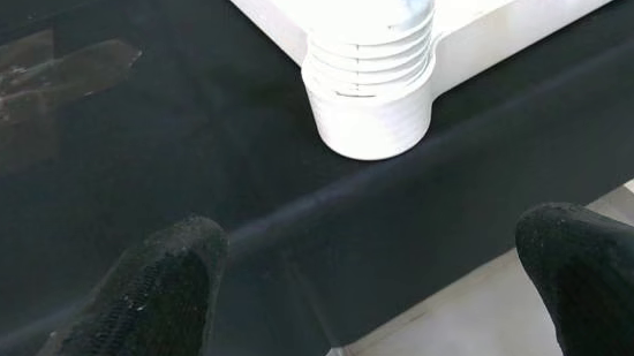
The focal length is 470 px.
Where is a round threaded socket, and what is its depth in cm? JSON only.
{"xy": [374, 101], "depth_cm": 20.8}
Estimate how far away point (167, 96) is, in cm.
29.9
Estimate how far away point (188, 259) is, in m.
0.081
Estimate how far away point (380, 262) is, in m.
0.268
